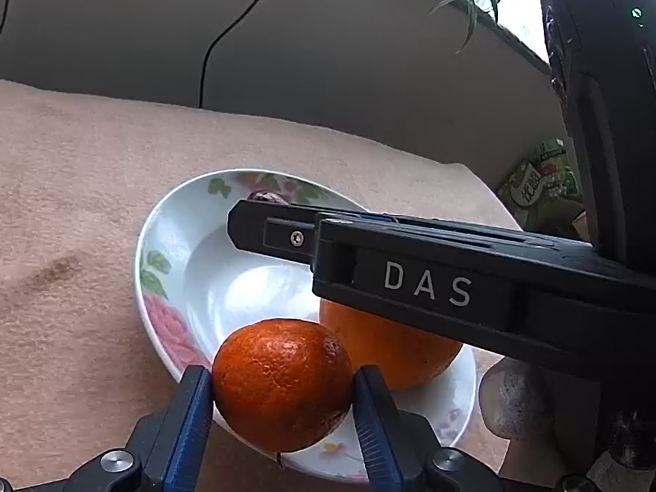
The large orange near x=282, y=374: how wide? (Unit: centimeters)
approx. 3.7 centimetres
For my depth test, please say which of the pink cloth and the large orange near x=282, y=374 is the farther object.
the pink cloth
